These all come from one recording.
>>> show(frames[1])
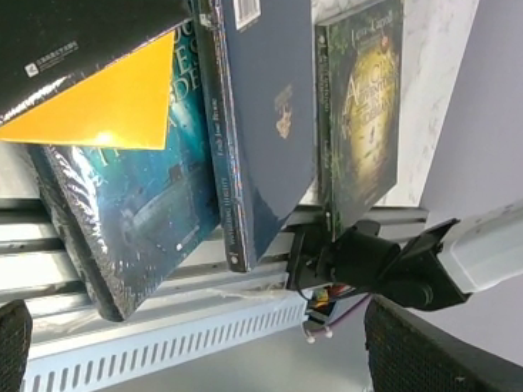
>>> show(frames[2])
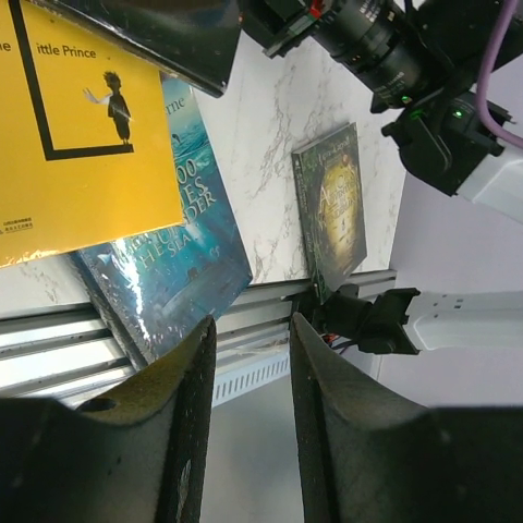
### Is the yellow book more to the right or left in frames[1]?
left

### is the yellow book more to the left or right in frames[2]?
left

